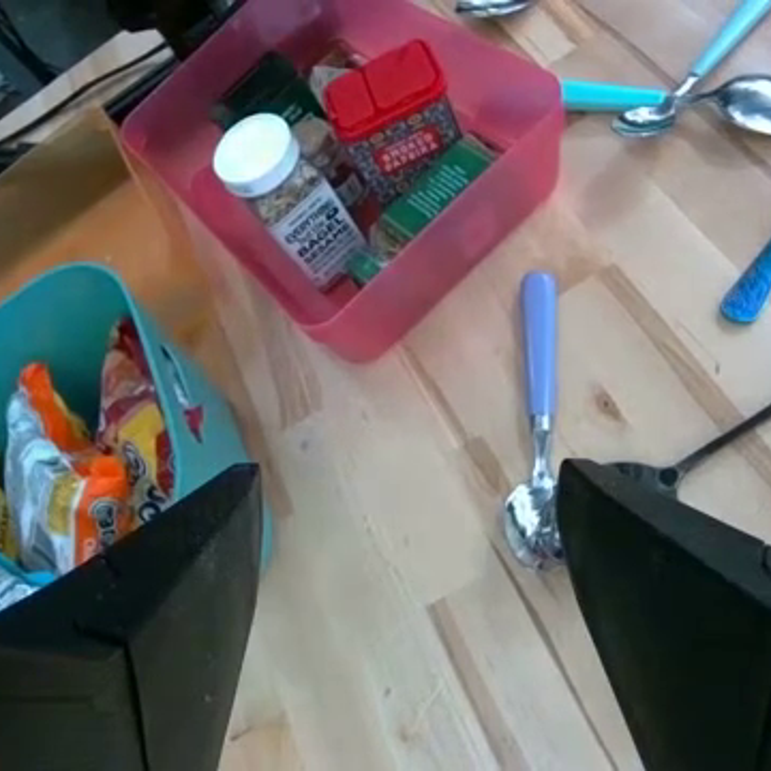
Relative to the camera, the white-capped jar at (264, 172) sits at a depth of 13.7 inches.
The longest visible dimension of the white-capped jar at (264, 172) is 3.8 inches.
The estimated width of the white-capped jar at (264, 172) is 1.5 inches.
